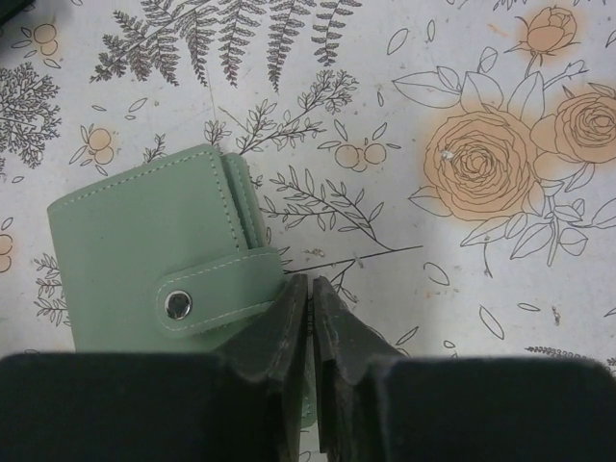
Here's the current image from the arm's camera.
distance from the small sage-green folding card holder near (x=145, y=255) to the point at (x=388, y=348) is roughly 0.10 m
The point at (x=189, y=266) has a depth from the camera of 0.14 m.
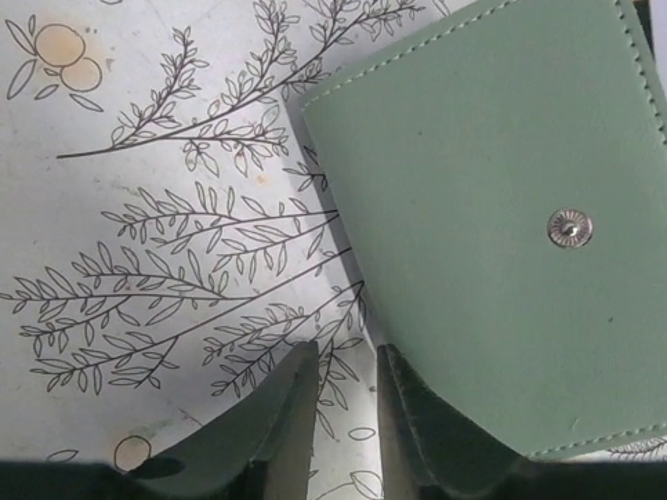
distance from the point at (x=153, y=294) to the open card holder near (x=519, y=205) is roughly 0.09 m
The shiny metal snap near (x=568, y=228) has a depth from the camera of 0.12 m.
